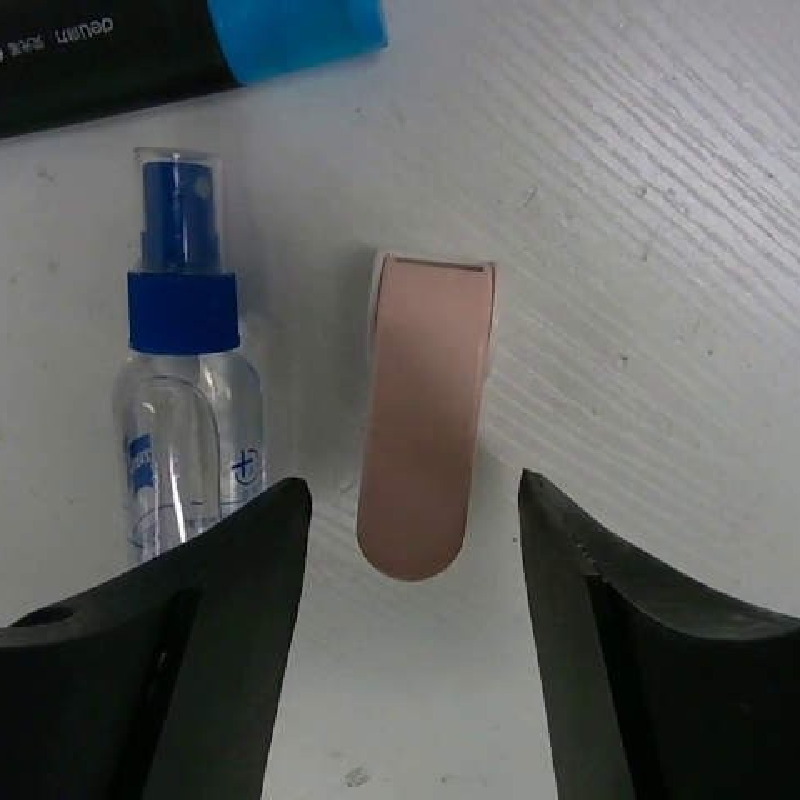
<question>In which direction and by how much should the end effector translate sideways to align with the bottle seen at <187, 387>?</question>
<answer>About 0.049 m left, I think.</answer>
<question>By how much should the gripper move forward to bring its tips level with the bottle seen at <187, 387>?</question>
<answer>0.015 m from the fingertips.</answer>
<question>Current distance from fingertips to the blue cap seen at <269, 37>?</question>
<answer>Estimated at 0.097 m.</answer>
